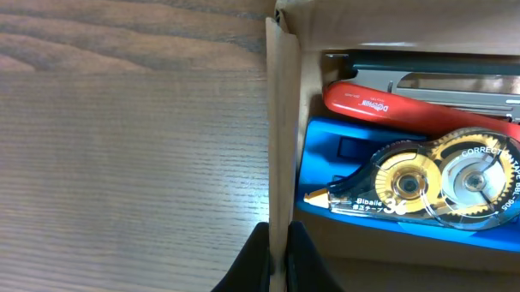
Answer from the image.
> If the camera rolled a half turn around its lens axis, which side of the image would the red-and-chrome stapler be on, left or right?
Left
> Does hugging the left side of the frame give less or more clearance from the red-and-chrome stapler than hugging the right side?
More
